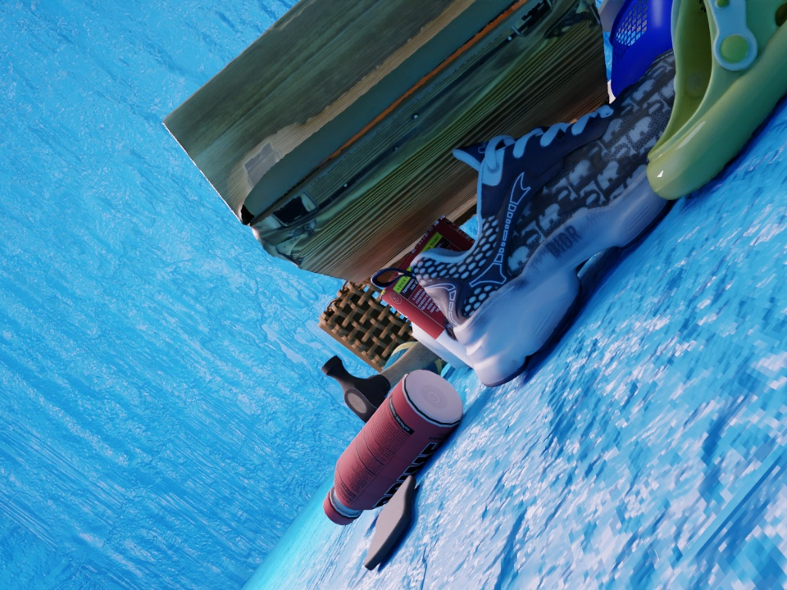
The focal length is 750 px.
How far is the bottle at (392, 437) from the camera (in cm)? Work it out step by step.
Edge pixels: (448, 382), (328, 519)
Real size across the line of sight ≈ 16.3 cm
Apparent size = sqrt((448 - 328)^2 + (519 - 382)^2) = 182 px
Distance from the camera = focal length * real size / apparent size = 750 * 16.3 / 182 = 67.2 cm
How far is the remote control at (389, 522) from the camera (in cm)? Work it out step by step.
Edge pixels: (414, 478), (368, 569)
Real size across the line of sight ≈ 7.5 cm
Apparent size = sqrt((414 - 368)^2 + (569 - 478)^2) = 102 px
Distance from the camera = focal length * real size / apparent size = 750 * 7.5 / 102 = 55.1 cm
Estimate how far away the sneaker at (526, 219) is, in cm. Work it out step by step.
Edge pixels: (675, 66), (429, 343)
Real size across the line of sight ≈ 25.1 cm
Apparent size = sqrt((675 - 429)^2 + (343 - 66)^2) = 370 px
Distance from the camera = focal length * real size / apparent size = 750 * 25.1 / 370 = 50.9 cm
